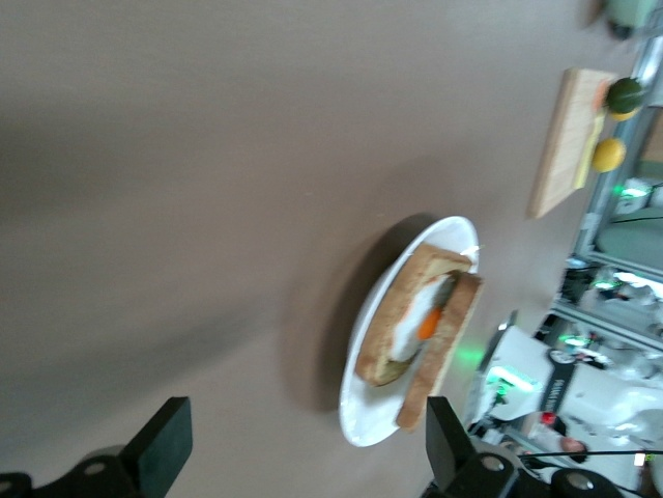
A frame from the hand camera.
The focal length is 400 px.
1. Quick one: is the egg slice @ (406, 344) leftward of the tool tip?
no
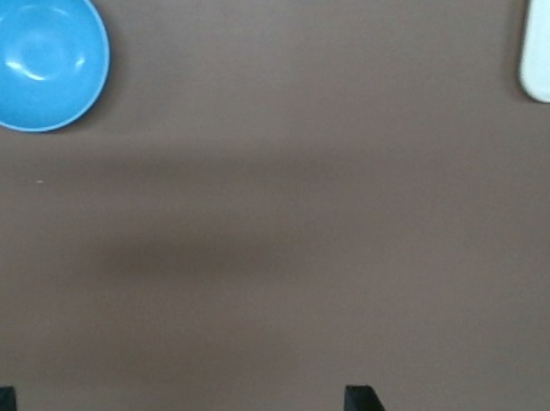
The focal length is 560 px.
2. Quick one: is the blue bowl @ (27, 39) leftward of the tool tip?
yes
